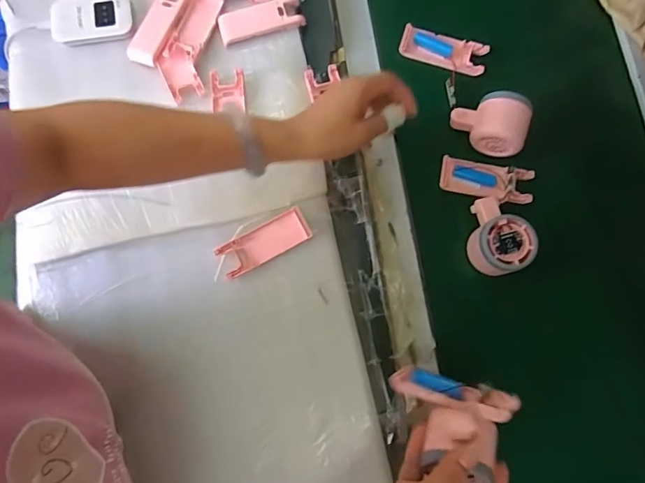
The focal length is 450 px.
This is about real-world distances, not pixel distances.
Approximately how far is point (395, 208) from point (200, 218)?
222 mm

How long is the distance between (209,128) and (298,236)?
16.5 centimetres

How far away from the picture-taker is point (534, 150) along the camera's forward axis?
2.333ft

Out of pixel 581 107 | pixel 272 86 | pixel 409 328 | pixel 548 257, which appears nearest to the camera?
pixel 409 328

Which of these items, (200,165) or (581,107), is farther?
(581,107)

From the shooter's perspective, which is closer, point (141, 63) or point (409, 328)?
point (409, 328)

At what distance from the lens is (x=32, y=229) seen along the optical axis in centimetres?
50.2

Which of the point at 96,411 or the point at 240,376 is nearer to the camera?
the point at 96,411

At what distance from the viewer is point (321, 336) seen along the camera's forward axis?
1.606 ft

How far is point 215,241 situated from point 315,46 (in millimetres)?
266

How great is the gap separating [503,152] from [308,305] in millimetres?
280

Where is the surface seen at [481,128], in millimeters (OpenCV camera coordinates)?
(179, -127, 501)

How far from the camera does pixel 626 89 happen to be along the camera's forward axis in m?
0.613

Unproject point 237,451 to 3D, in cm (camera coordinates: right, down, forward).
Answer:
(-8.9, 22.2, 47.3)

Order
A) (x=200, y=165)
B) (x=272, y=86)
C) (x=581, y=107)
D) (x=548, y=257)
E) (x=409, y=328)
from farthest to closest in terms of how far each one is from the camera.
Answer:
(x=548, y=257), (x=581, y=107), (x=272, y=86), (x=409, y=328), (x=200, y=165)

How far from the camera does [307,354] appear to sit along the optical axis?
490mm

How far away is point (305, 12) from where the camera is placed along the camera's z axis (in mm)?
562

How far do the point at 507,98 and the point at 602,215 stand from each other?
1.057ft

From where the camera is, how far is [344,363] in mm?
478

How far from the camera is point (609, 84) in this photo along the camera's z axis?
2.042ft

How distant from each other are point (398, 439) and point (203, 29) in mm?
517

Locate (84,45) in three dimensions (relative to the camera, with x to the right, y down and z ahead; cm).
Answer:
(-29.2, -24.1, 54.8)

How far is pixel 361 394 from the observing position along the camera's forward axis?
18.31 inches
